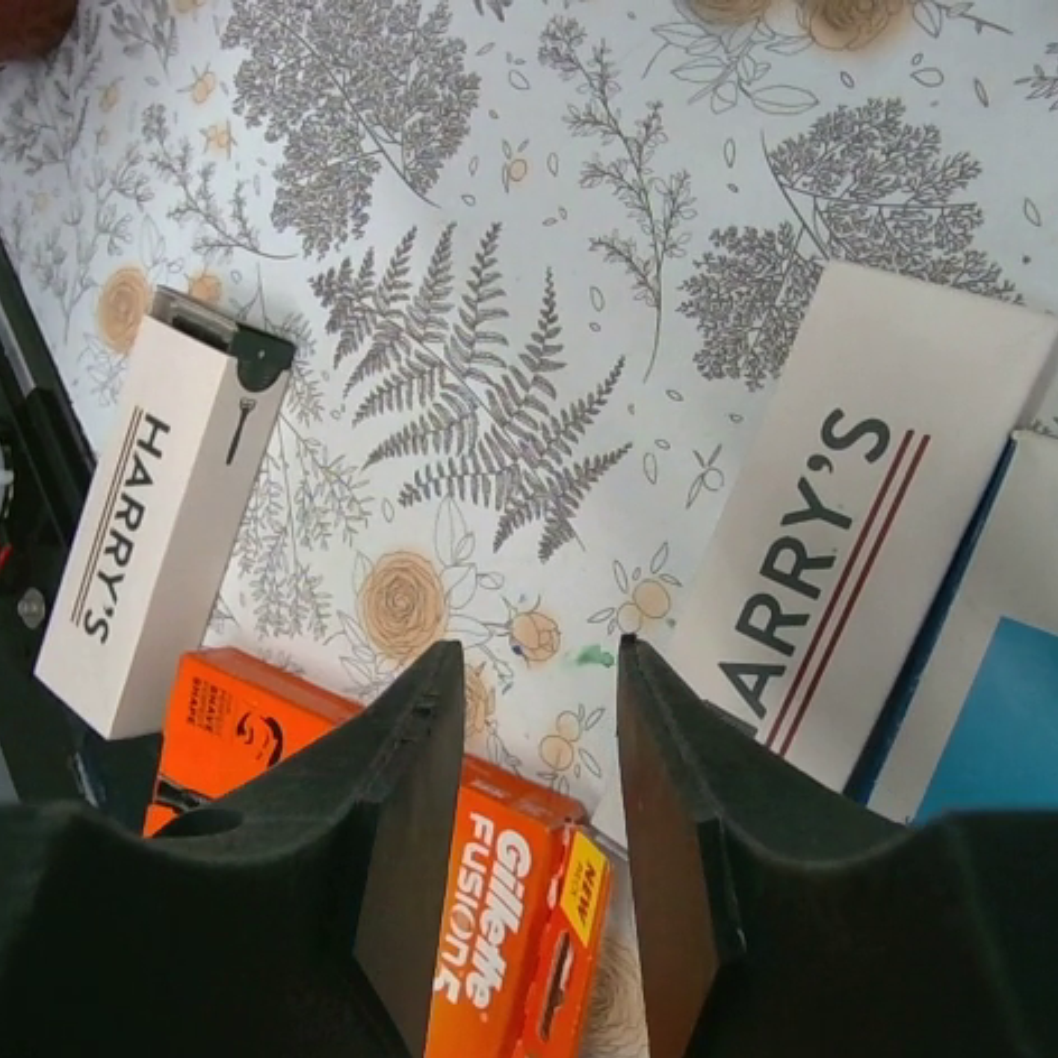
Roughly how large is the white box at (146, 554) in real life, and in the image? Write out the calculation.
Real size ≈ 17.3 cm
Edges: (89, 722), (227, 319)
Size in pixels = sqrt((227 - 89)^2 + (722 - 319)^2) = 426 px
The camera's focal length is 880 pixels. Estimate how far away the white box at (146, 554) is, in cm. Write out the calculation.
Distance from the camera = focal length * real size / size in pixels = 880 * 17.3 / 426 = 35.7 cm
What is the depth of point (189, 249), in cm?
38.9
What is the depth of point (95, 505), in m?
0.36
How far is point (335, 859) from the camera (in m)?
0.06
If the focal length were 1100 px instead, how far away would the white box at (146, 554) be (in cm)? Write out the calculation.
Distance from the camera = focal length * real size / size in pixels = 1100 * 17.3 / 426 = 44.7 cm
